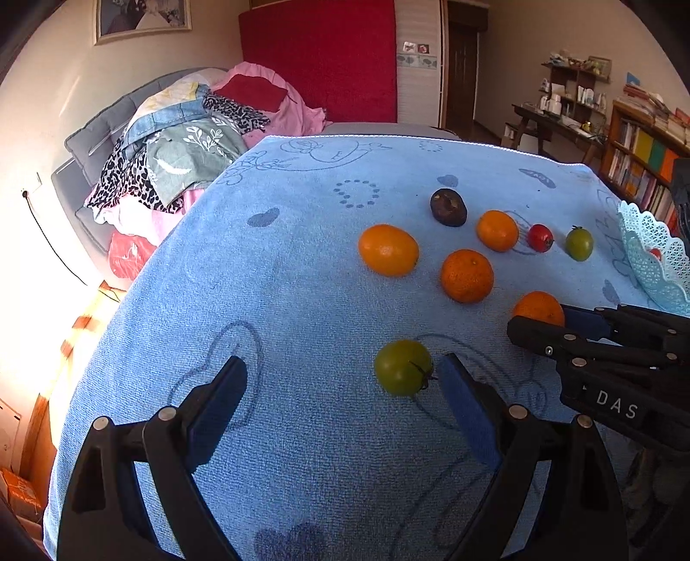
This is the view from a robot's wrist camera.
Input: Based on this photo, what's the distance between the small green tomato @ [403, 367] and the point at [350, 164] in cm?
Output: 30.5 cm.
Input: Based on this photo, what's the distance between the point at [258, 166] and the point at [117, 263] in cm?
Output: 122.0 cm.
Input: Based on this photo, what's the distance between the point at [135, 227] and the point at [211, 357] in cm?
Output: 109.9 cm.
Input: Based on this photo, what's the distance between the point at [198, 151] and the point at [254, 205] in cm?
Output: 69.8 cm.
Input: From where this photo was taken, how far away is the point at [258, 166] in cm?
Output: 36.4 cm.
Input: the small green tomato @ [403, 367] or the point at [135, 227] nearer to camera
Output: The small green tomato @ [403, 367].
